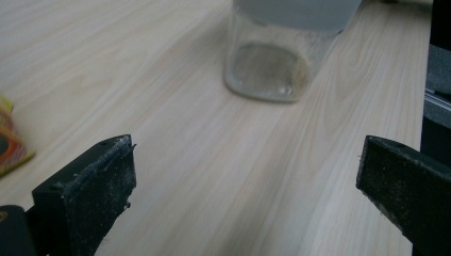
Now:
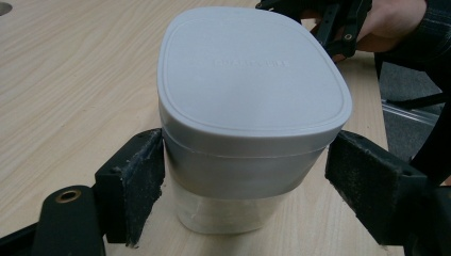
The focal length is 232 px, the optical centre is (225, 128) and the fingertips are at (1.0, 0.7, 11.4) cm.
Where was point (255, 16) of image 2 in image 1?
out of view
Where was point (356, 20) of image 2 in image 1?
out of view
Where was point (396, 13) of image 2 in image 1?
out of view
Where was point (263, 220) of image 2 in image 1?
[297, 90]
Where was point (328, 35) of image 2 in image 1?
out of view
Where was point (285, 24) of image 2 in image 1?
out of view
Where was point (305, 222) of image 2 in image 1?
[333, 110]
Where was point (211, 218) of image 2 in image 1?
[254, 69]
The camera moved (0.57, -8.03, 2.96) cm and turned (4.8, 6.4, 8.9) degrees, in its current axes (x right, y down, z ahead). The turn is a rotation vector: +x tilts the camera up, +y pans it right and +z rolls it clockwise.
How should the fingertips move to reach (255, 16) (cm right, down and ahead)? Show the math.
In image 1: out of view, so can't triangulate
Depth ≈ 10.5 cm
Right of the camera = (x - centre x) * depth / focal length = (255 - 225) * 10.5 / 232 = 1.4 cm
Down from the camera = (y - centre y) * depth / focal length = (16 - 128) * 10.5 / 232 = -5.1 cm
From the fingertips = (right, down, depth) - fingertips = (1.4, -5.1, 10.5) - (1.0, 0.7, 11.4) = (0.4, -5.8, -0.9) cm
Between the fingers? no
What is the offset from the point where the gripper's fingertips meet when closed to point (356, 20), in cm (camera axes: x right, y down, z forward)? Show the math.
In image 1: out of view, so can't triangulate
Depth ≈ 19.3 cm
Right of the camera ≈ 11.1 cm
Down from the camera ≈ -9.0 cm
From the fingertips = (right, down, depth) - fingertips = (11.1, -9.0, 19.3) - (1.0, 0.7, 11.4) = (10.1, -9.7, 7.9) cm
Between the fingers? no
